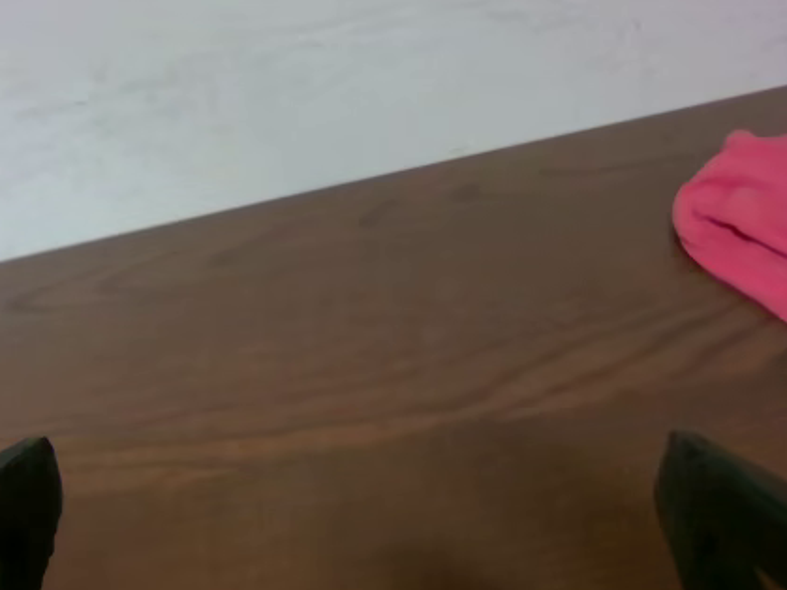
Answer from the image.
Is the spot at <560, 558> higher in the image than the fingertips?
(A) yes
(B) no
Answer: B
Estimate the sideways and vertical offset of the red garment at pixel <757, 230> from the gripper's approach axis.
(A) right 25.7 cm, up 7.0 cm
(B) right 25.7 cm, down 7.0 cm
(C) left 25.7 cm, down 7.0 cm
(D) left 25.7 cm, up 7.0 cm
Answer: B
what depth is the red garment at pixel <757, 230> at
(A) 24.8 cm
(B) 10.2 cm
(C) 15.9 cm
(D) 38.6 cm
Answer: D
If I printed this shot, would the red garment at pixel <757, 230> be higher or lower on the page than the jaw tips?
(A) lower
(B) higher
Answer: B
